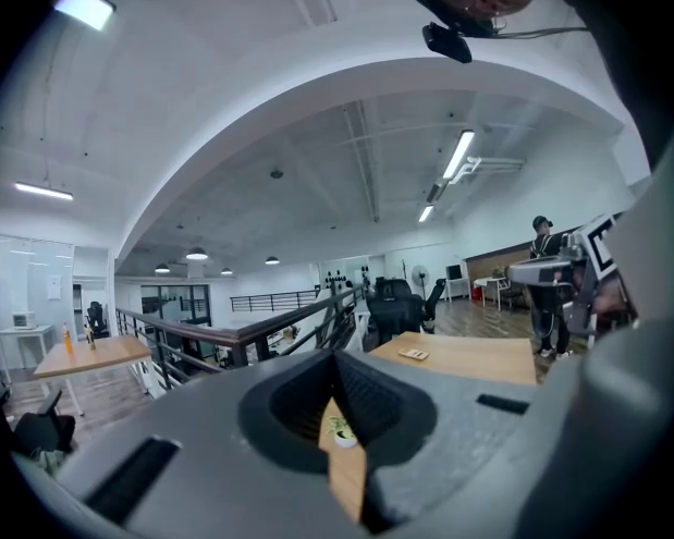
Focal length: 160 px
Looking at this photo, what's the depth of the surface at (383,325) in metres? 1.50 meters
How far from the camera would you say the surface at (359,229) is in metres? 5.24 meters
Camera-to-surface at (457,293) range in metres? 4.89 meters
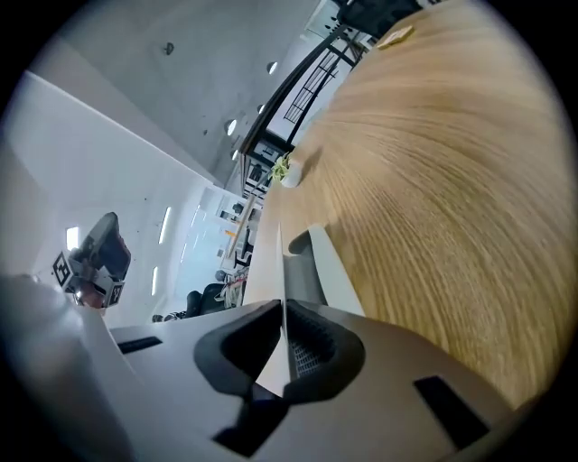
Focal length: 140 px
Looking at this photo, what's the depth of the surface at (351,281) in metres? 0.12 meters
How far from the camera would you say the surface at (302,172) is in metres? 0.35 meters
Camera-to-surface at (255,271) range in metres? 0.40 meters
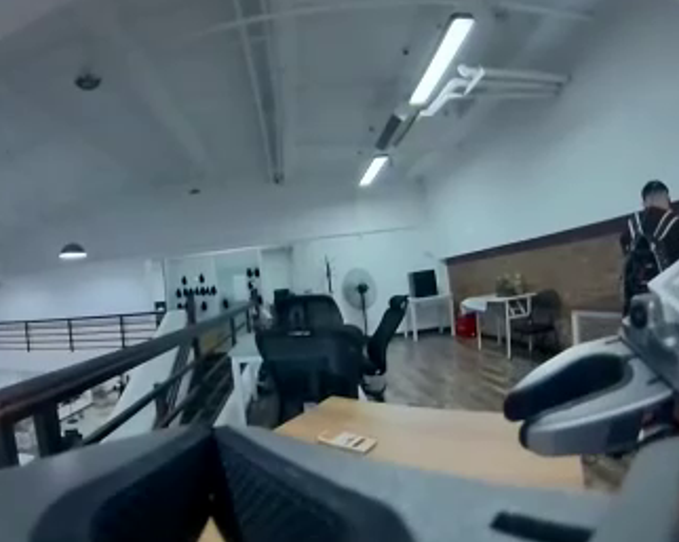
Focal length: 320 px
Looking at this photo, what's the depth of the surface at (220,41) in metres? 2.38 meters
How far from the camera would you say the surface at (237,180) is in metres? 5.15 meters
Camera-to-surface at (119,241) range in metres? 4.28 meters
